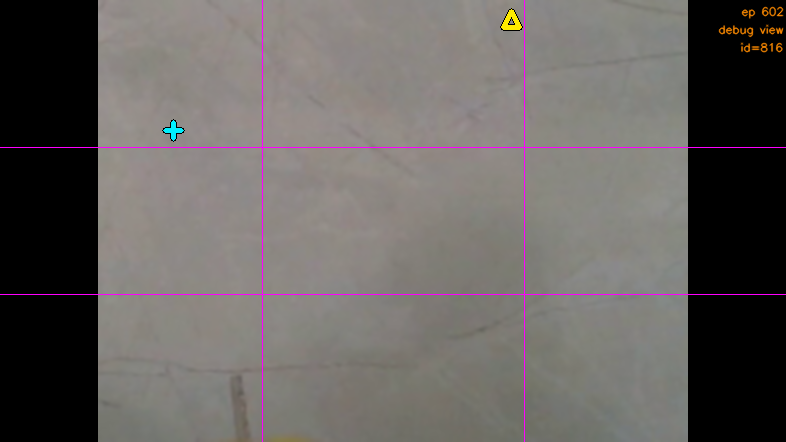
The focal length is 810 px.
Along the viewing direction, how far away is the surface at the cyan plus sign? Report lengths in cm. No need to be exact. Around 15cm.
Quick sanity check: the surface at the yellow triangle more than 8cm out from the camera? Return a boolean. True
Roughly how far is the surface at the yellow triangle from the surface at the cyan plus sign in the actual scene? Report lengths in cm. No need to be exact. 7cm
